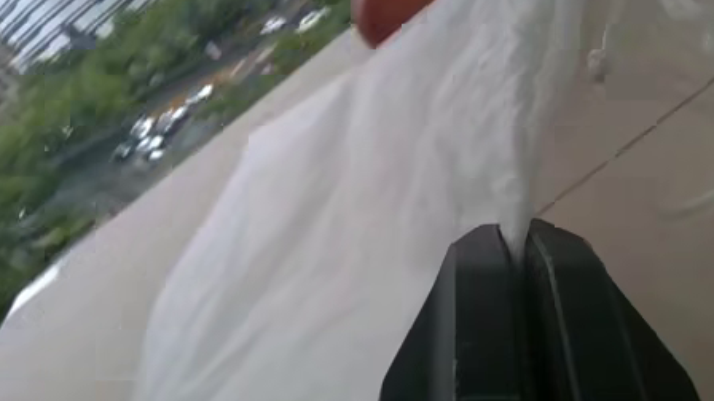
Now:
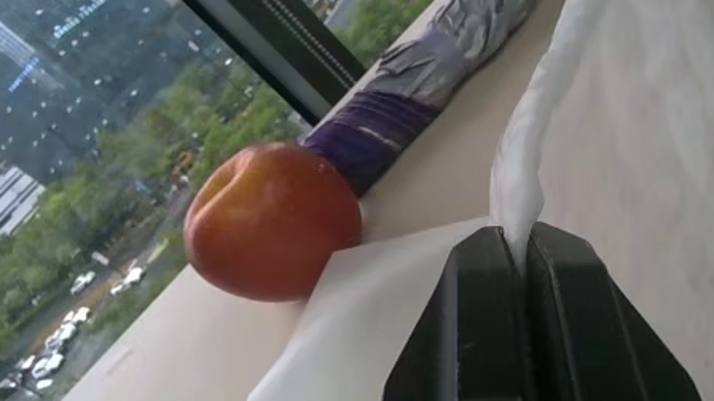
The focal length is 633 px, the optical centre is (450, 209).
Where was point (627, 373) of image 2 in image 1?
on the gripper
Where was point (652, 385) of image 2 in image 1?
on the gripper
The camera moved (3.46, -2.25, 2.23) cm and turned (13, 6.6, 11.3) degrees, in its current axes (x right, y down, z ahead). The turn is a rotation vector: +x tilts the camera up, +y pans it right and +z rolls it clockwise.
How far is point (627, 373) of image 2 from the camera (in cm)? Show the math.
Same point in image 1: it moves with the camera, so can't triangulate
Depth ≈ 6.3 cm
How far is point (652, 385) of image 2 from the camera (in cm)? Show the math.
Same point in image 1: it moves with the camera, so can't triangulate
Depth ≈ 6.2 cm
